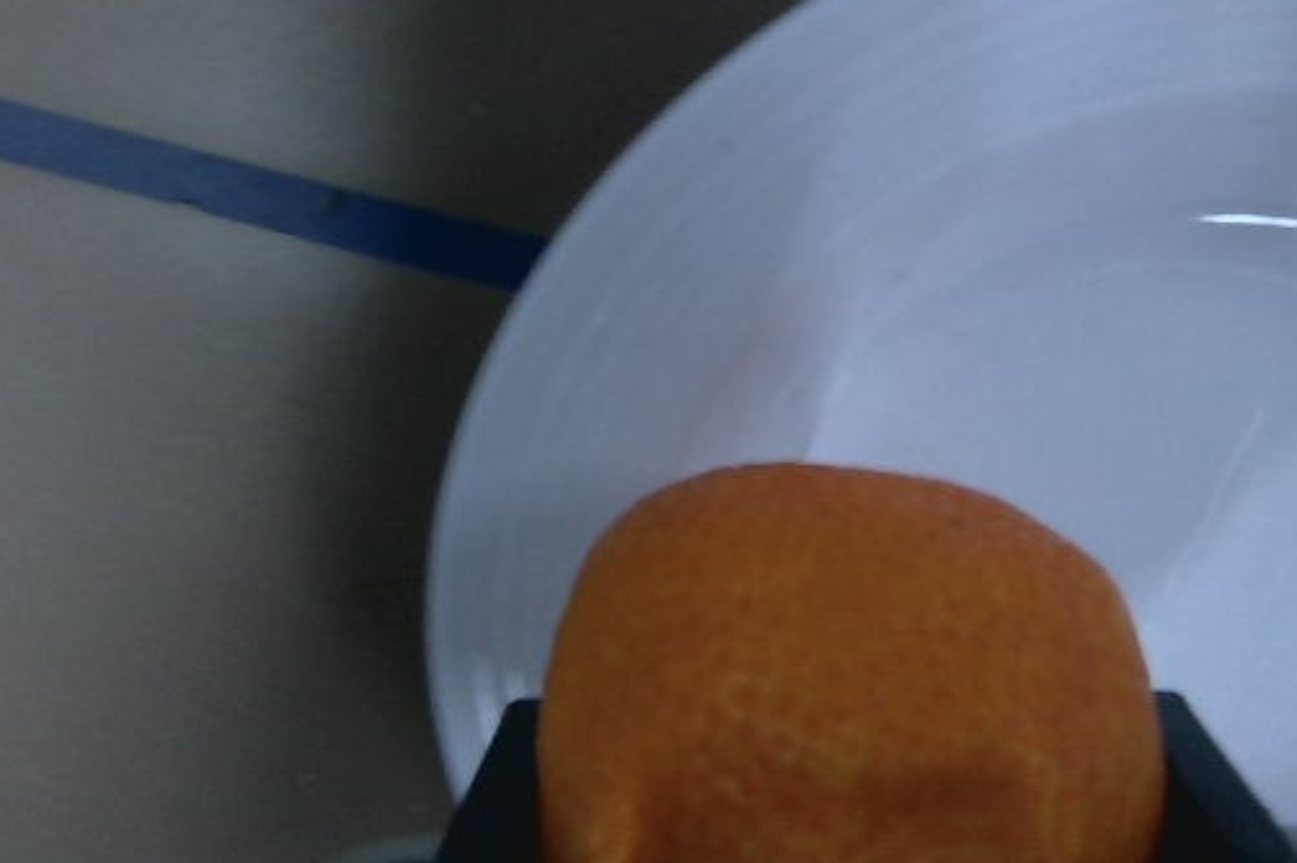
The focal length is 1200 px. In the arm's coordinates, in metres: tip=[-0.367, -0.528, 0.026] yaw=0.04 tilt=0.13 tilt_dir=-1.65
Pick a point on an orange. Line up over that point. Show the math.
Orange: at (851, 696)
Going straight down, the gripper lands at: (818, 587)
Error right in the picture ≈ 0.000 m
Error up in the picture ≈ 0.029 m (measured in the arm's xy plane; from this camera angle, the point appears below the landing spot)
Picture right, in the arm's axes = (cos(yaw), sin(yaw)) = (cos(0.04), sin(0.04)) = (0.999, 0.040)
Picture up, in the arm's axes = (-sin(yaw), cos(yaw)) = (-0.040, 0.999)
Move = error right × picture right + error up × picture up = 0.000 × (0.999, 0.040) + 0.029 × (-0.040, 0.999) = (-0.001, 0.029) m
Goal = tip + move = (-0.367, -0.528) + (-0.001, 0.029) = (-0.368, -0.499) m
Length of the move = √((-0.001)² + 0.029²) = 0.029 m
Lined up before moving (within 0.02 m)? 0.029 ≥ 0.02, so no
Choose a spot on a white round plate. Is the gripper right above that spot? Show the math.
White round plate: at (1132, 210)
Going straight down, the gripper lands at: (818, 587)
Error right in the picture ≈ 0.046 m
Error up in the picture ≈ 0.066 m
Picture right, in the arm's axes = (cos(yaw), sin(yaw)) = (cos(0.04), sin(0.04)) = (0.999, 0.040)
Picture up, in the arm's axes = (-sin(yaw), cos(yaw)) = (-0.040, 0.999)
Move = error right × picture right + error up × picture up = 0.046 × (0.999, 0.040) + 0.066 × (-0.040, 0.999) = (0.043, 0.068) m
Goal = tip + move = (-0.367, -0.528) + (0.043, 0.068) = (-0.324, -0.460) m
Length of the move = √(0.043² + 0.068²) = 0.080 m
Lined up (within 0.02 m)? 0.080 ≥ 0.02, so no
